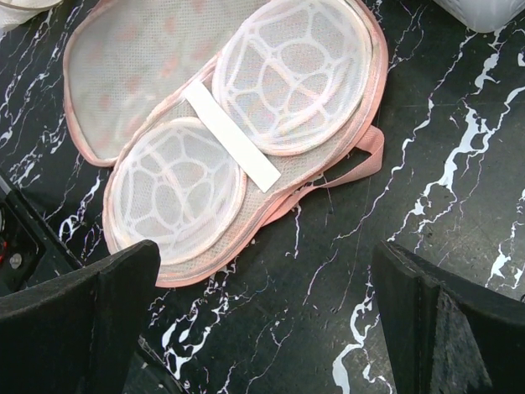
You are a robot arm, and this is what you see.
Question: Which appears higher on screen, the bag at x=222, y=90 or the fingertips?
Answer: The bag at x=222, y=90.

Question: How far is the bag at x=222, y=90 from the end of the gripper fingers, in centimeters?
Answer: 23.9 cm.

